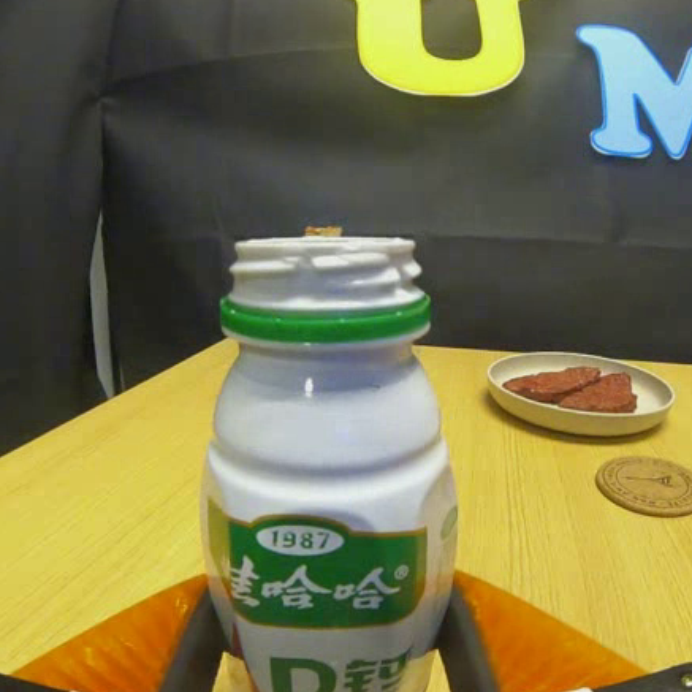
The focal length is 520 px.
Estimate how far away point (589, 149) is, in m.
0.643
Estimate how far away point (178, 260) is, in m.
0.814
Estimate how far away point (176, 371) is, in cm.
58.3
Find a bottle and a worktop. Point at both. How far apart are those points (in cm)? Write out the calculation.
Bottle: pixel (330, 499), depth ≈ 8.8 cm
Worktop: pixel (22, 545), depth ≈ 24.5 cm
Difference across the image ≈ 20.3 cm
Depth difference = 24.5 - 8.8 = 15.7 cm
Straight-line distance = sqrt(difference across the image^2 + depth difference^2) = sqrt(20.3^2 + 15.7^2) = 25.7 cm
